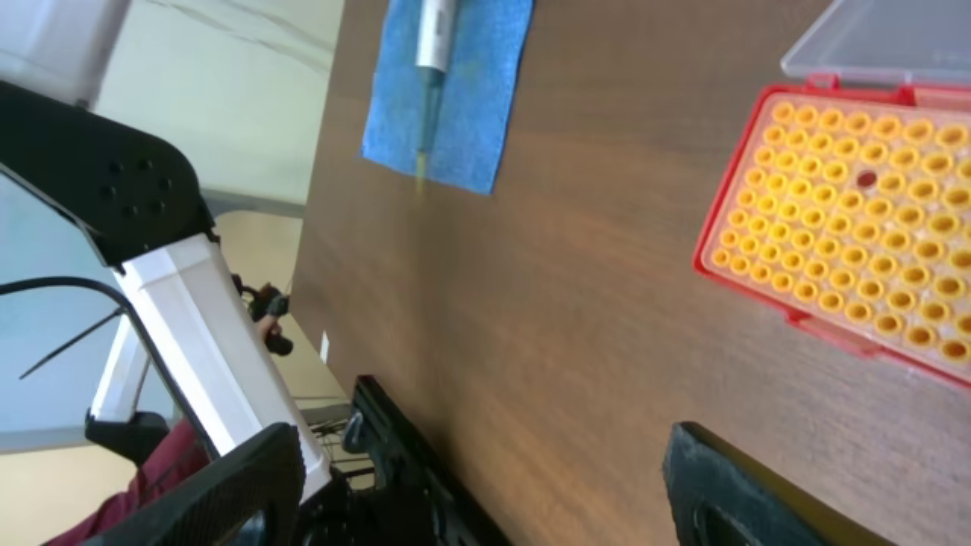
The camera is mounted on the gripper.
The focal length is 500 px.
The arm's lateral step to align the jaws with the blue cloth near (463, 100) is 1.1 in left.
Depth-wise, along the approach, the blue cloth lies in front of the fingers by 16.9 in.
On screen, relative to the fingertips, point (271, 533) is lower.
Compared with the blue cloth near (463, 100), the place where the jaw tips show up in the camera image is lower.
